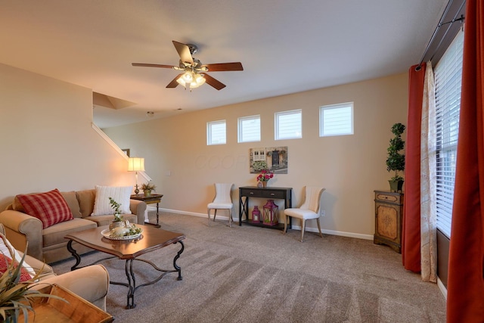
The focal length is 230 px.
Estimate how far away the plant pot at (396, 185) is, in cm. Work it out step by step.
Edges: (388, 182), (403, 182)
Physical size ≈ 21.8 cm
Size in pixels = 403 - 388 = 15 px
Distance = focal length × physical size / size in pixels = 230 × 21.8 / 15 = 334.3 cm
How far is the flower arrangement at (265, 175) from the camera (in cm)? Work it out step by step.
Edges: (257, 176), (273, 176)
Physical size ≈ 34.2 cm
Size in pixels = 273 - 257 = 16 px
Distance = focal length × physical size / size in pixels = 230 × 34.2 / 16 = 491.6 cm
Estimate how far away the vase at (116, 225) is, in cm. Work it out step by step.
Edges: (108, 227), (124, 222)
Physical size ≈ 19.3 cm
Size in pixels = √((124 - 108)² + (227 - 222)²) = 17 px
Distance = focal length × physical size / size in pixels = 230 × 19.3 / 17 = 261.1 cm
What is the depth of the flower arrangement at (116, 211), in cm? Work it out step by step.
Edges: (110, 196), (117, 222)
Physical size ≈ 30.0 cm
Size in pixels = √((117 - 110)² + (222 - 196)²) = 27 px
Distance = focal length × physical size / size in pixels = 230 × 30.0 / 27 = 255.6 cm
